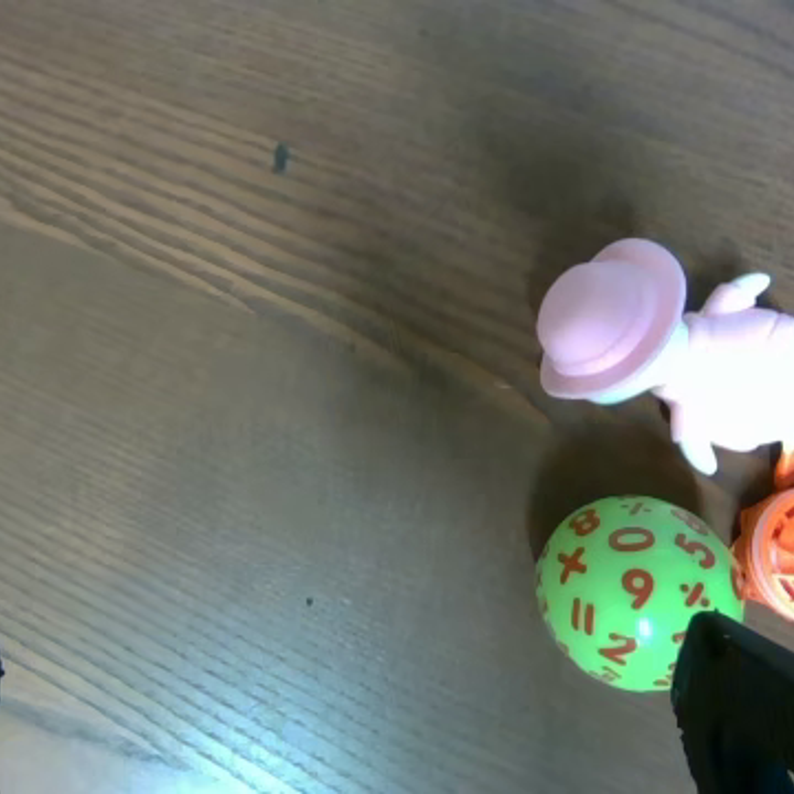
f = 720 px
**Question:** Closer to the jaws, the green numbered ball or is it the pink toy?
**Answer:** The green numbered ball

